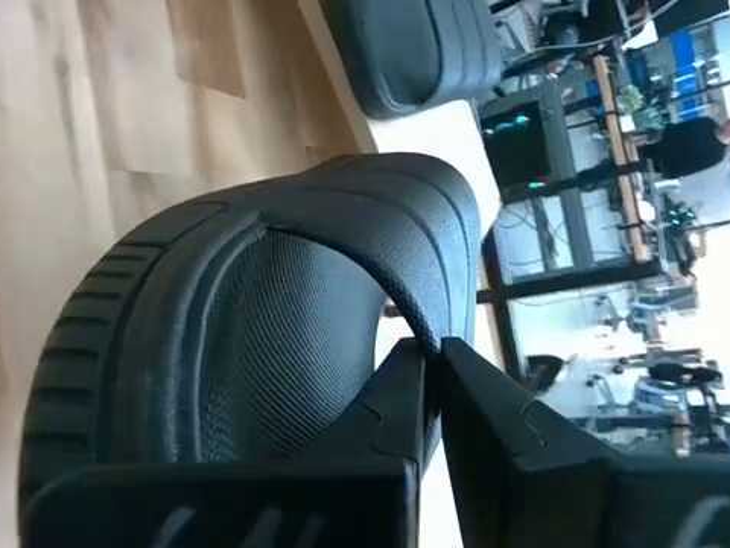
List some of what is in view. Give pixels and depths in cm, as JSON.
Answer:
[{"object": "person", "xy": [683, 145], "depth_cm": 288.8}]

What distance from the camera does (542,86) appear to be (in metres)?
2.893

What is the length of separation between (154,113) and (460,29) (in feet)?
0.645

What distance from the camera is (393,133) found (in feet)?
1.049

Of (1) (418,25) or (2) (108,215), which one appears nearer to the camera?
(2) (108,215)

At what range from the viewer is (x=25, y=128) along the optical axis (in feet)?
0.599

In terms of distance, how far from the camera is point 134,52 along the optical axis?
227 mm

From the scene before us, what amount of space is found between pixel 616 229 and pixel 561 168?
0.593m

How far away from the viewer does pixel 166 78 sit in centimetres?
23.8

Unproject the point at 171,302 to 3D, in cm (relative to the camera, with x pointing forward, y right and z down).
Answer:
(9.1, -3.5, 0.5)

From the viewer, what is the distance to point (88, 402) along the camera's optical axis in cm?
7.9

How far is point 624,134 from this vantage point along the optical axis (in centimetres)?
281.8

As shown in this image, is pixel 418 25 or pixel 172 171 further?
pixel 418 25

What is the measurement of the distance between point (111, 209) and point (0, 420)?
8.6 centimetres

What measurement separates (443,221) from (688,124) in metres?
3.487

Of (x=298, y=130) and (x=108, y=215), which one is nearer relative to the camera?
(x=108, y=215)

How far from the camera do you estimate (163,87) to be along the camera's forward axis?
0.236 meters

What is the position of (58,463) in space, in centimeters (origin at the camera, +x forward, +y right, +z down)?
(7.7, -4.6, 2.9)
